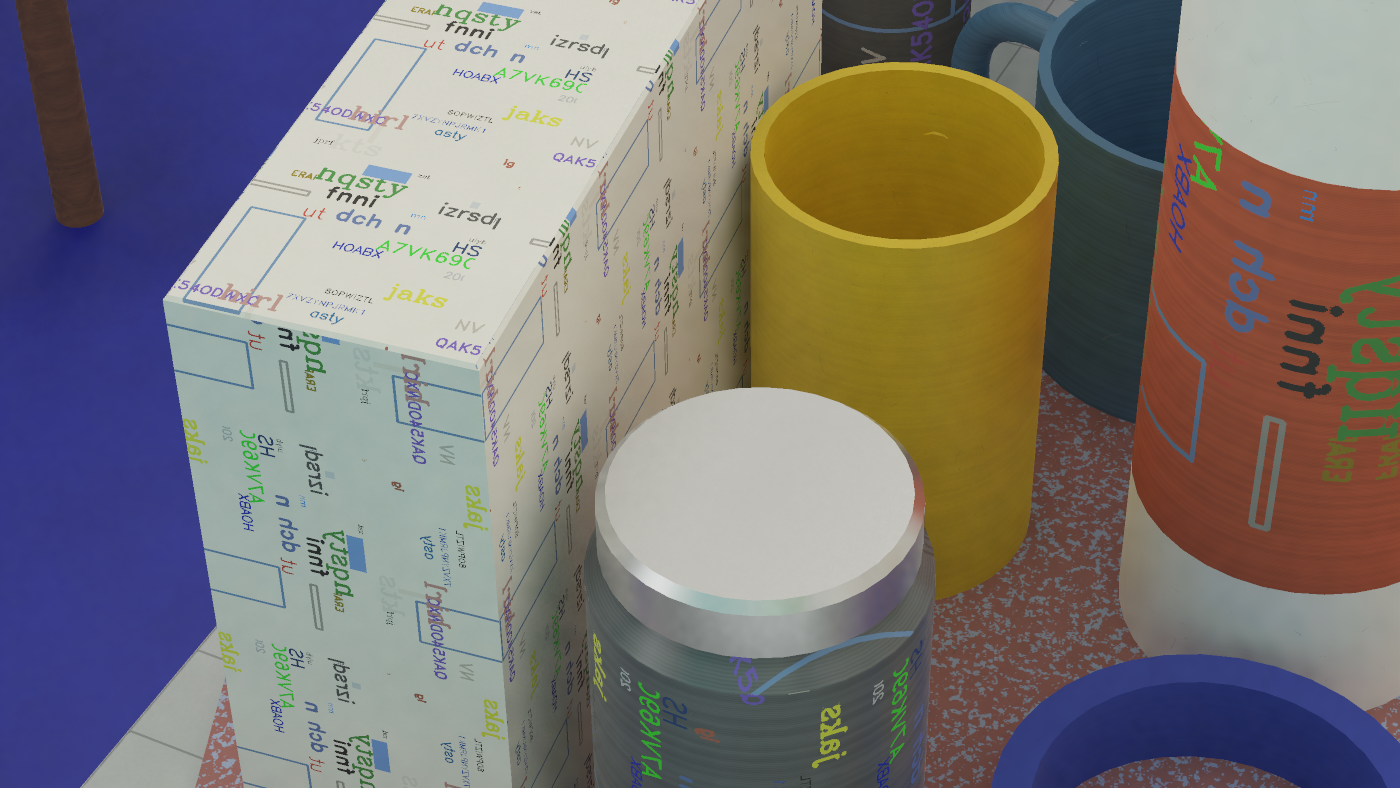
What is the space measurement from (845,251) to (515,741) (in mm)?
128

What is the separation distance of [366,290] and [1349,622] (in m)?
0.24

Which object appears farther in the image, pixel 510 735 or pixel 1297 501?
pixel 1297 501

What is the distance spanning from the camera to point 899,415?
68.1 centimetres

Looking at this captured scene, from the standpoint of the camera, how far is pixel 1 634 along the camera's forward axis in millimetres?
1562

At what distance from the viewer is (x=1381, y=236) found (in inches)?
23.62

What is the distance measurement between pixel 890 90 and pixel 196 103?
49.37 inches

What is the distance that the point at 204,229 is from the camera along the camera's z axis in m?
1.81

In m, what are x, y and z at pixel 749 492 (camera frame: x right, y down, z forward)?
(0.009, 0.018, 0.578)

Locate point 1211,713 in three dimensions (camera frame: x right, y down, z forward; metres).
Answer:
(0.112, 0.070, 0.674)

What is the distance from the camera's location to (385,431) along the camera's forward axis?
1.831 ft

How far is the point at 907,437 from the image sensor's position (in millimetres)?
686

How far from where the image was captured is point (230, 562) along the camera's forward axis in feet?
1.96

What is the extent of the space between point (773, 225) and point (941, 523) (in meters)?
0.09

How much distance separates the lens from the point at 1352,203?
1.954 feet

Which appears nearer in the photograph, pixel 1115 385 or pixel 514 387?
pixel 514 387

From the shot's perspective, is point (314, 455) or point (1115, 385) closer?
point (314, 455)
